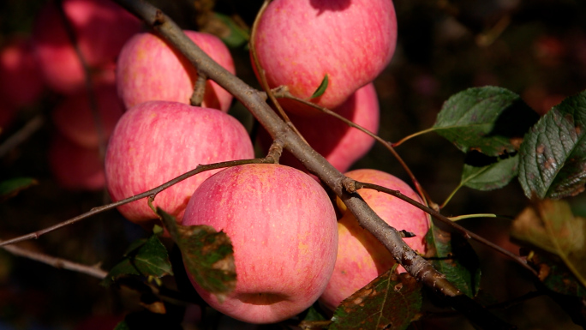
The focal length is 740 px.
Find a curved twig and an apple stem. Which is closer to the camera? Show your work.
Curved twig: pixel (449, 224), depth ≈ 35.1 cm
Apple stem: pixel (199, 90), depth ≈ 42.9 cm
Comparison: 35.1 < 42.9
Answer: curved twig
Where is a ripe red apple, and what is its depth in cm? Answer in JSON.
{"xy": [268, 238], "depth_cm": 34.2}
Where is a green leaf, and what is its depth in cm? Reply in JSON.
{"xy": [485, 120], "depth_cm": 43.3}
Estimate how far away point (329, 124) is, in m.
0.488
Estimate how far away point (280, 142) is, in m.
0.391
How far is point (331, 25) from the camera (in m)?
0.414
